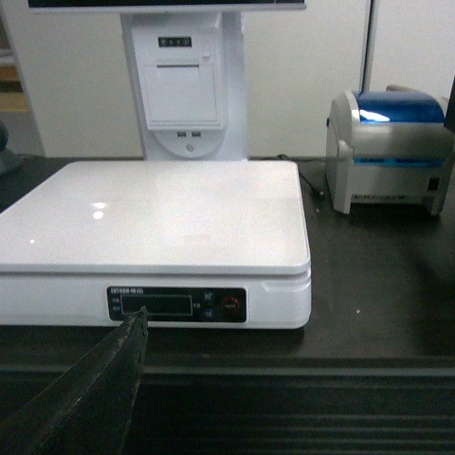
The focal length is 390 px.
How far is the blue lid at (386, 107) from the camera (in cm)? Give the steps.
Real size ≈ 11.9 cm
Endpoints: (358, 107), (439, 107)
Size in the image = 439 − 358 = 81 px
Depth = focal length × real size ÷ size in the image = 390 × 11.9 ÷ 81 = 57.3 cm
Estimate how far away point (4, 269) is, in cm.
36.3
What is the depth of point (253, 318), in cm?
38.1
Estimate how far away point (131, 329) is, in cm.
9.1
